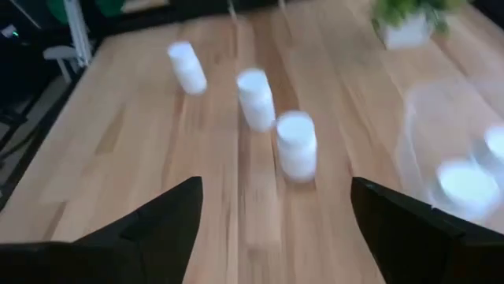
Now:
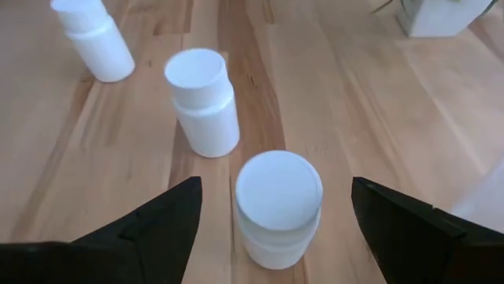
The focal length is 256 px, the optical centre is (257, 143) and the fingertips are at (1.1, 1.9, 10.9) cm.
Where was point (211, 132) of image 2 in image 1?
[260, 114]
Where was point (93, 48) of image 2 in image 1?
[187, 76]
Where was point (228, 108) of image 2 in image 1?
[269, 101]
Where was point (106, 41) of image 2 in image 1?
[194, 72]
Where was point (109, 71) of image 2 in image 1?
[195, 89]
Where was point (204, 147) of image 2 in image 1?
[255, 124]
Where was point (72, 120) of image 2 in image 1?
[177, 116]
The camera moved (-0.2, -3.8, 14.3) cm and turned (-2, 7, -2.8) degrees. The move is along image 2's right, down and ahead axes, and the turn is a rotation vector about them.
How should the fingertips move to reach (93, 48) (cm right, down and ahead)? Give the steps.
In image 1: (187, 76)
Lens distortion: small
Without the rotation = (187, 76) rotated by (2, -7, 2.8) degrees = (155, 59)
Disparity in x = 155 − 93 = 62 px
Pixels from centre = 155 − 257 = -102 px
Depth = (focal length × move right − pixels from centre × move ahead) / disparity = (256 × (-0.2) − (-102) × 14.3) / 62 = (-51.2 − (-1458.6)) / 62 = 1407.4 / 62 = 22.7 cm
Right of the camera ≈ -14.7 cm
Down from the camera ≈ -8.5 cm
From the fingertips = (right, down, depth) − fingertips = (-14.7, -8.5, 22.7) − (1.1, 1.9, 10.9) = (-15.8, -10.4, 11.8) cm
Would closing now pinch that exact spot? no
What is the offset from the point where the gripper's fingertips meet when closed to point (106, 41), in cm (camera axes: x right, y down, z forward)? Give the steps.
In image 1: (194, 72)
Lens distortion: small
Without the rotation = (194, 72) rotated by (2, -7, 2.8) degrees = (163, 55)
Disparity in x = 163 − 106 = 57 px
Pixels from centre = 163 − 257 = -94 px
Depth = (focal length × move right − pixels from centre × move ahead) / disparity = (256 × (-0.2) − (-94) × 14.3) / 57 = (-51.2 − (-1344.2)) / 57 = 1293 / 57 = 22.7 cm
Right of the camera ≈ -13.6 cm
Down from the camera ≈ -9.1 cm
From the fingertips = (right, down, depth) − fingertips = (-13.6, -9.1, 22.7) − (1.1, 1.9, 10.9) = (-14.7, -11.0, 11.8) cm
Would closing now pinch that exact spot? no
